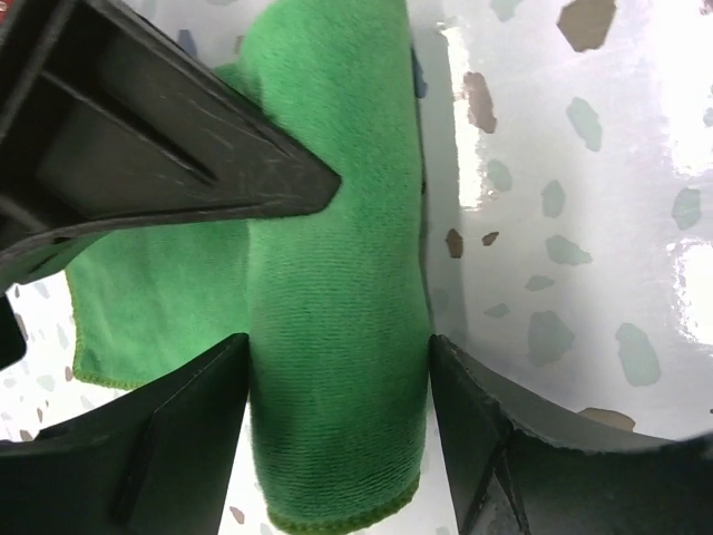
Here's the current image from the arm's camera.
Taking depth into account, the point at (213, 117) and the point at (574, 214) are 110mm apart.
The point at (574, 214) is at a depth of 135mm.
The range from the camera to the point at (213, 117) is 115mm.
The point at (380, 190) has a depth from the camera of 123mm.
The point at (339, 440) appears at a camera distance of 125mm.
